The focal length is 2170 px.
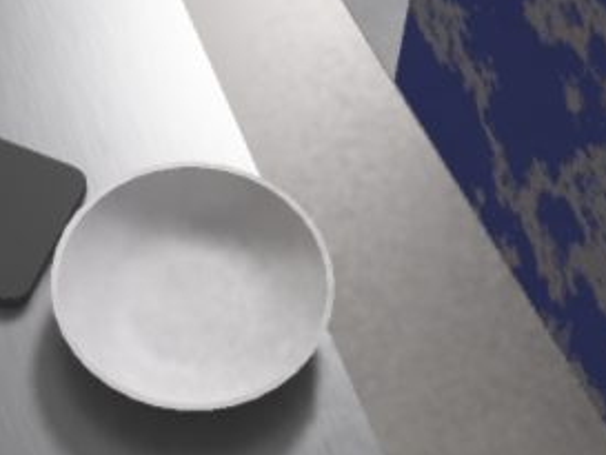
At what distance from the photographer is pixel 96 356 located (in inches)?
36.62

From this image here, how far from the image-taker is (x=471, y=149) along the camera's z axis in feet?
5.489

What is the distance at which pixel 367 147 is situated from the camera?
101.8 cm

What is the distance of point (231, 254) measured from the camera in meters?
0.977

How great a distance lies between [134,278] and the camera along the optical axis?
96.7 cm
